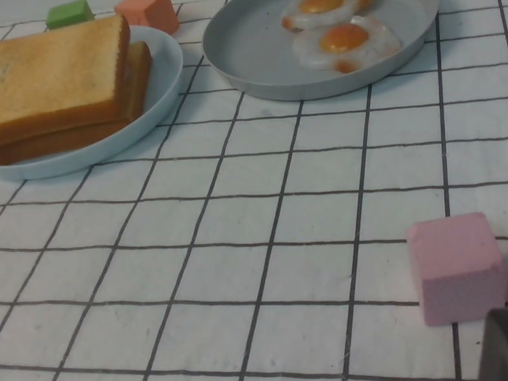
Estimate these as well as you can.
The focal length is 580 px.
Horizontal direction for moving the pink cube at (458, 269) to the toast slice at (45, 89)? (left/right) Left
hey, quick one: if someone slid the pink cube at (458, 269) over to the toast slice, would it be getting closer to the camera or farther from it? Farther
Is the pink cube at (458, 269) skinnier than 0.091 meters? Yes
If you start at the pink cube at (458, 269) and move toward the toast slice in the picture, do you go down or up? Up
